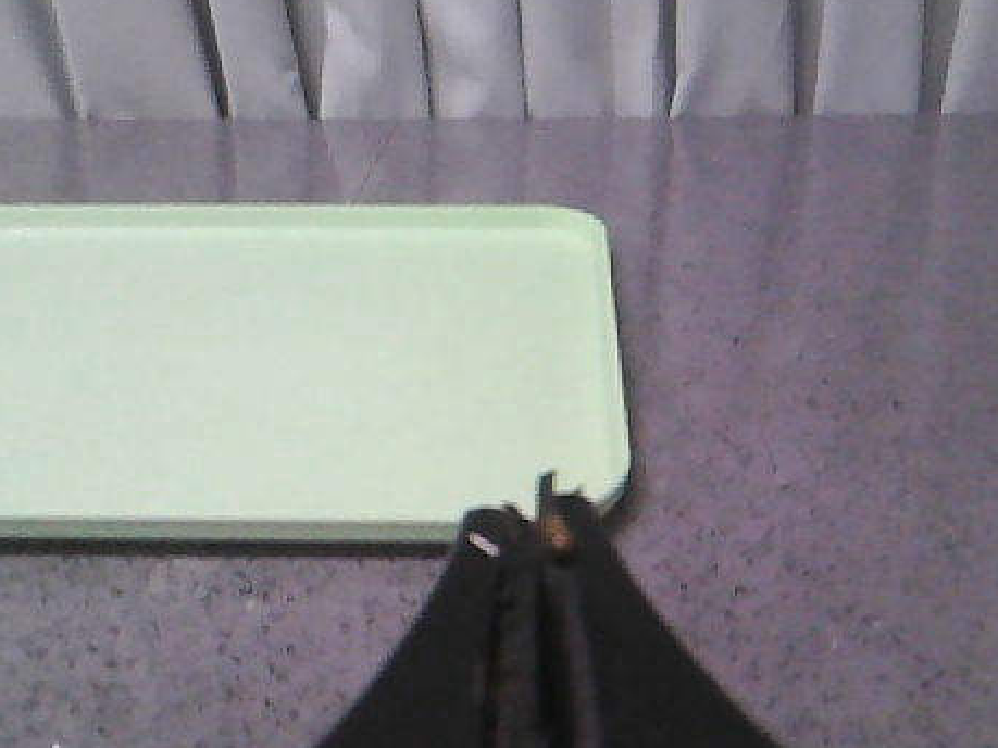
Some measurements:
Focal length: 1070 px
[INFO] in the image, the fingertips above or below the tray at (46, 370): Below.
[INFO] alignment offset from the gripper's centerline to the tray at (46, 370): Left 18.2 cm and down 10.1 cm.
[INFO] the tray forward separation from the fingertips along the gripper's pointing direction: 27.4 cm.
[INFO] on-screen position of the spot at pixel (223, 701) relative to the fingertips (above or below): Below.
